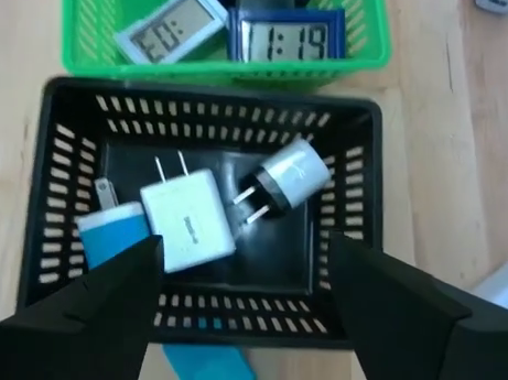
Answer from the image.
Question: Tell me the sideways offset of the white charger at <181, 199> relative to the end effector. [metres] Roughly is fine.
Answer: Left: 0.03 m

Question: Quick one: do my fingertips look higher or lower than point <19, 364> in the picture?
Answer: Higher

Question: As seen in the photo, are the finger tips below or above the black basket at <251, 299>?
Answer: Above

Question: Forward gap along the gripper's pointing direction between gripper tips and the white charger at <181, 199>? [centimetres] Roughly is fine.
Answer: 7 cm

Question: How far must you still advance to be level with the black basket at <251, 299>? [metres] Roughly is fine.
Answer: 0.06 m

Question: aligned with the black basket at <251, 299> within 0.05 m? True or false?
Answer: False

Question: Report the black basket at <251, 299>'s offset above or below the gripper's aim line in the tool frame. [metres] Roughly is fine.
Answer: Down: 0.07 m

